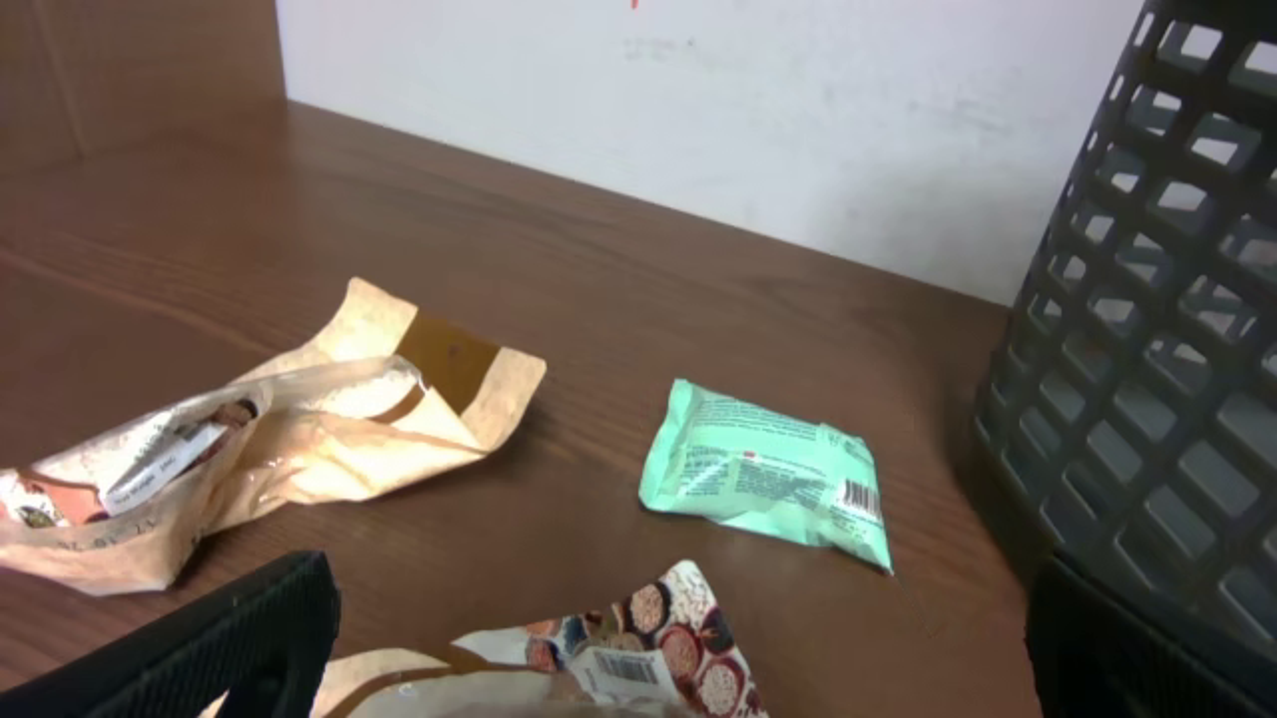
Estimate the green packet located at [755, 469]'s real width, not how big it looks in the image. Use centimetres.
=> 5.7 cm.
